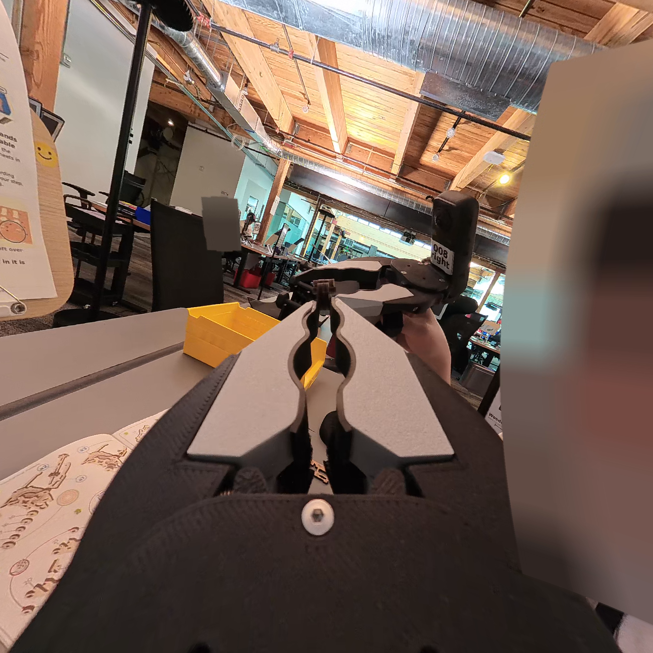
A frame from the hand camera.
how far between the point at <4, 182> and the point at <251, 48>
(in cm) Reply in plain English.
Measured in 3D, the distance from the point at <4, 182> to the point at <251, 48> is 526.5 cm.
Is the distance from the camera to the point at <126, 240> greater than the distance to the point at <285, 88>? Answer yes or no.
No
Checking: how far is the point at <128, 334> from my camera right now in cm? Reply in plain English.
From the lens, the point at <128, 334> is about 58.7 cm away.
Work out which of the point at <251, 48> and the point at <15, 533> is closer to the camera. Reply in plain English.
Of the point at <251, 48> and the point at <15, 533>, the shallower in depth is the point at <15, 533>.
